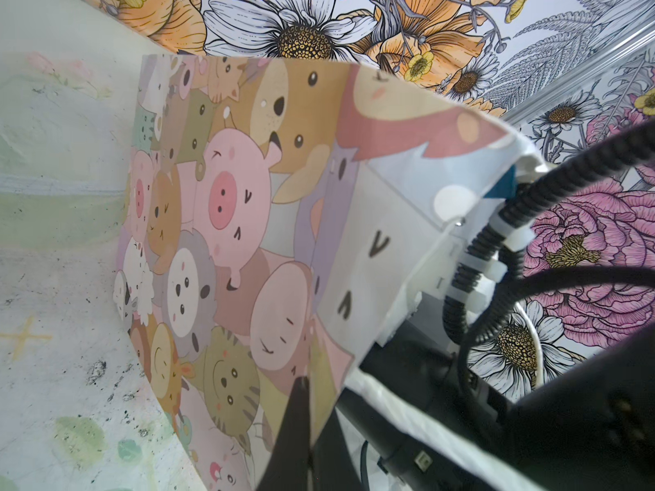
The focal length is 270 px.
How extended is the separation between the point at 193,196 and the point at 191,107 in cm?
5.0

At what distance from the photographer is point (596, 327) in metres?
0.643

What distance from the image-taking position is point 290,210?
10.6 cm

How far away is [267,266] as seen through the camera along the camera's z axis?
11.3 cm

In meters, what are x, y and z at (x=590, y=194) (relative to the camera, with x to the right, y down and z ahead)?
(0.612, -0.111, 0.676)

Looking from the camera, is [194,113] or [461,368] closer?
[461,368]

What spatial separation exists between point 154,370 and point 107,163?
0.750 ft

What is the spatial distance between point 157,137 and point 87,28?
0.304m

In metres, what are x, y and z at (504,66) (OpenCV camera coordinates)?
(0.397, -0.378, 0.632)

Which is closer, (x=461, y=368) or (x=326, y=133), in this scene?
(x=326, y=133)

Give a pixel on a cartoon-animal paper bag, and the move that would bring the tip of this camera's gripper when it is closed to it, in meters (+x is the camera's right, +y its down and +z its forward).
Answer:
(234, 203), offset (-0.039, -0.067, 0.032)

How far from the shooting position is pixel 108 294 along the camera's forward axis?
24.9cm

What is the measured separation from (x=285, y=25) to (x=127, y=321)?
0.486 metres

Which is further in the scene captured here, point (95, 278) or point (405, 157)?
point (95, 278)

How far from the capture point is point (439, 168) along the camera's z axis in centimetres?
6.6

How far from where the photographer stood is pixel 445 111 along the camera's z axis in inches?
2.62

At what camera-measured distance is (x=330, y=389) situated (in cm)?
7.9

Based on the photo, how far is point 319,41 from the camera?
49.6cm
